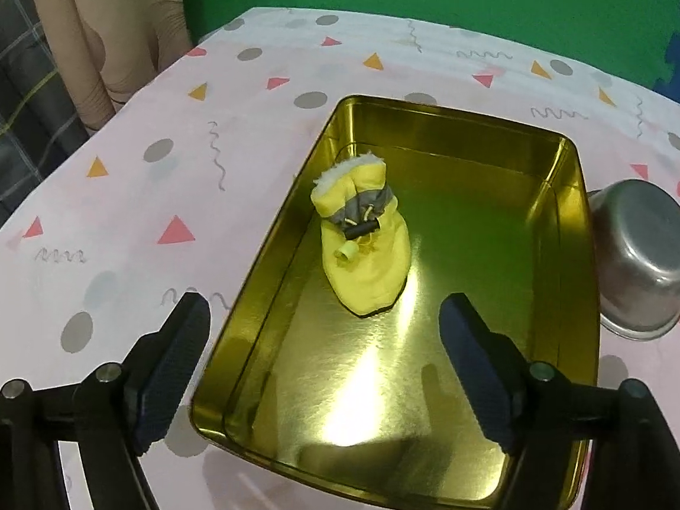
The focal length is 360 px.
Prompt: Determine the physical width of the small yellow bootie.
Response: 5.4 centimetres.

Prompt: What's the depth of the gold tin tray in this frame?
Response: 19.6 centimetres.

Prompt: Judging from the image, how far is the gold tin tray seen at (569, 226) from the small yellow bootie seen at (365, 247)?
Response: 13.5 centimetres.

